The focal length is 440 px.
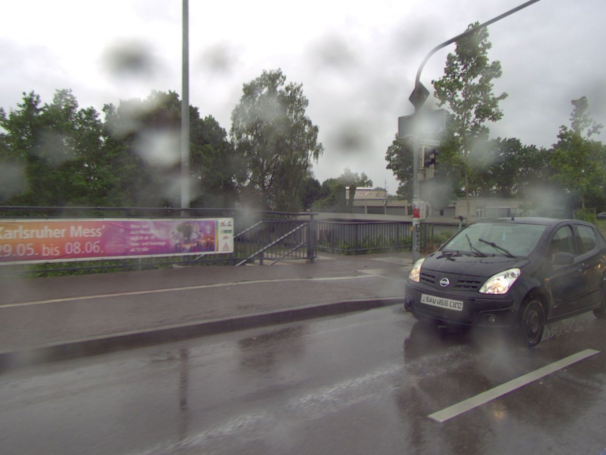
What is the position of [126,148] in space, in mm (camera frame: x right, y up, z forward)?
(-15865, 6805, 38712)

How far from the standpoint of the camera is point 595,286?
6096 mm

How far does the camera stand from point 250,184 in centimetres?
4149

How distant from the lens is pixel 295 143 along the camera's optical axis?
142 feet

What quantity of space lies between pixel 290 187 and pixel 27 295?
35.5 meters

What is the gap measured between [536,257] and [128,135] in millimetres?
35851

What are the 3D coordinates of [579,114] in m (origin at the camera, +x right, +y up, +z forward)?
(15.48, 6.13, 25.61)

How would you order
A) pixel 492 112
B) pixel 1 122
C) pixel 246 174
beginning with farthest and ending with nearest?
1. pixel 246 174
2. pixel 1 122
3. pixel 492 112

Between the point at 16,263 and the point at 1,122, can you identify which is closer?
the point at 16,263

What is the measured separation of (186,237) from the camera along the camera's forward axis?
9.72 metres

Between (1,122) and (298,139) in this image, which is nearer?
(1,122)

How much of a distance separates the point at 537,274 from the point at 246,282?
4.65 m

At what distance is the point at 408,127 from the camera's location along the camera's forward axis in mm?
12972

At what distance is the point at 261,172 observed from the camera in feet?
133

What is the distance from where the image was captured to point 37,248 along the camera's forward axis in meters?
7.95

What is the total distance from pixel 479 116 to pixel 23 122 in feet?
91.8

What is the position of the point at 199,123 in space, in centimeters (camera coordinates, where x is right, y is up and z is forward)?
(-916, 879, 3833)

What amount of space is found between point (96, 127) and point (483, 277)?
31971 mm

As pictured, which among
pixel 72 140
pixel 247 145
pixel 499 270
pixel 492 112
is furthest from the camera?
pixel 247 145

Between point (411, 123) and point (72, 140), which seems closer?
point (411, 123)

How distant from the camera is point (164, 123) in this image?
34758 millimetres

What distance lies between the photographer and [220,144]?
4330cm

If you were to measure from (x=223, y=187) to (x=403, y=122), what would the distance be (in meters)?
38.0
